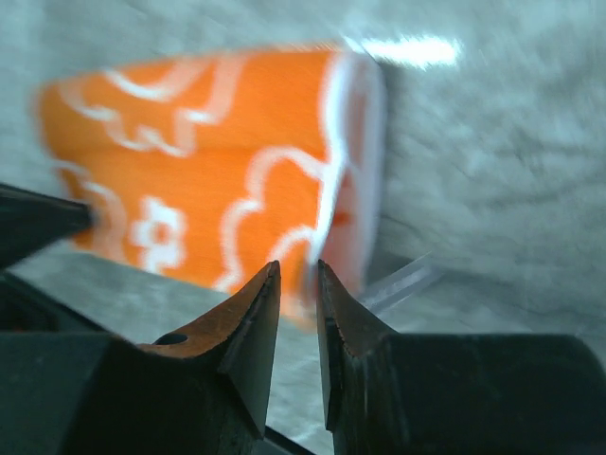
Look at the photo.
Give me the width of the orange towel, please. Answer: 4.7in.
